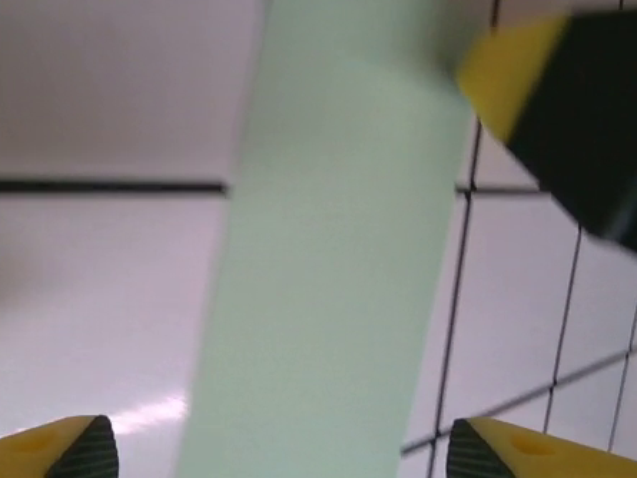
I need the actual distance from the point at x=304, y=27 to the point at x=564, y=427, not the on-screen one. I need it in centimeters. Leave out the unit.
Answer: 27.3
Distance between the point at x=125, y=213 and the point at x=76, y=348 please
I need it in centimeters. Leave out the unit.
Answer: 3.2
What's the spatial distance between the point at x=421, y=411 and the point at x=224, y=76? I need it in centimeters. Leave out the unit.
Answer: 15.1
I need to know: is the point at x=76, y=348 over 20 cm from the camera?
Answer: No.
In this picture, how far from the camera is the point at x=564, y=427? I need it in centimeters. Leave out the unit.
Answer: 32.2
